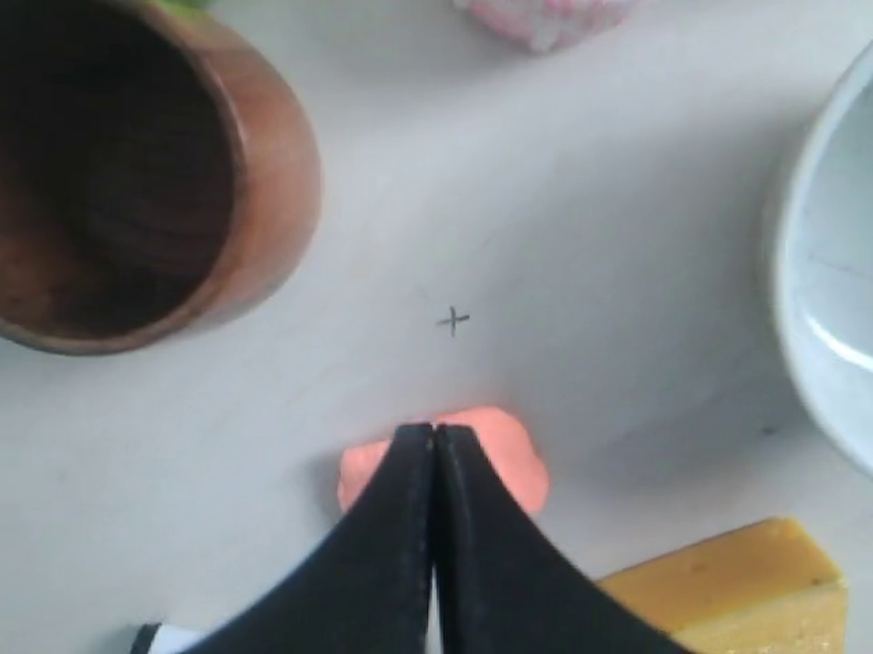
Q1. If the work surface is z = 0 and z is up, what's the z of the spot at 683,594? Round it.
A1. Roughly 2 cm.

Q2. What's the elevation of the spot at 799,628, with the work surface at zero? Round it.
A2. Roughly 3 cm.

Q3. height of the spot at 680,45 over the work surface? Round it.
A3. Roughly 0 cm.

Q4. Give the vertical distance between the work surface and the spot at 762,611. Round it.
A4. Roughly 3 cm.

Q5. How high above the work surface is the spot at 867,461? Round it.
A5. Roughly 5 cm.

